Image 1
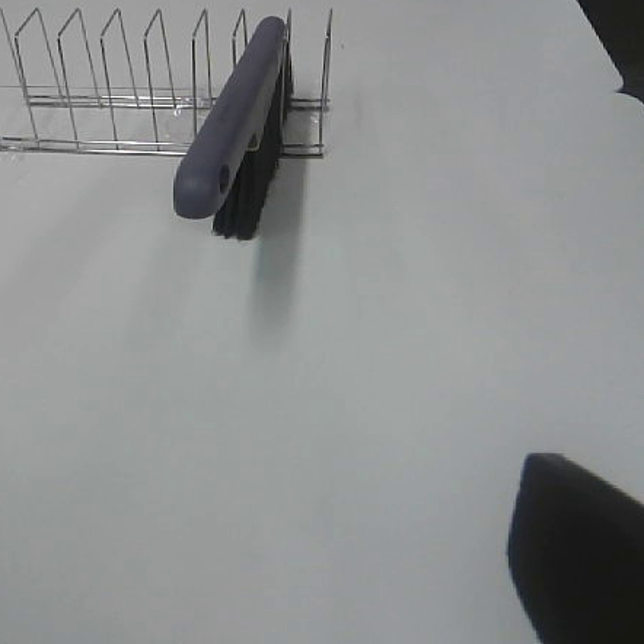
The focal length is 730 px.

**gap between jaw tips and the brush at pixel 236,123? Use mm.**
369 mm, roughly.

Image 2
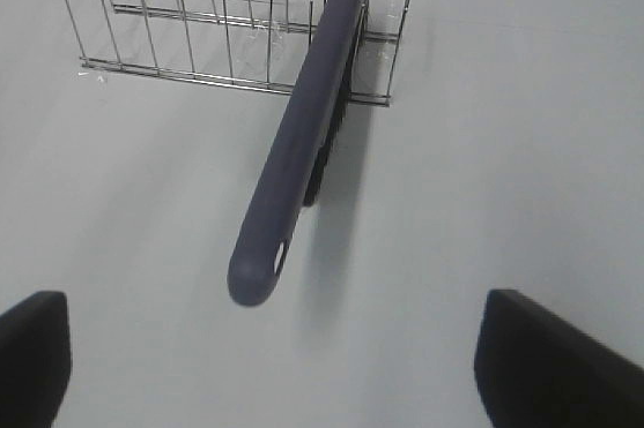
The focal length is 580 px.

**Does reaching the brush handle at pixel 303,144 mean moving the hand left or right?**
Right, as far as I can tell.

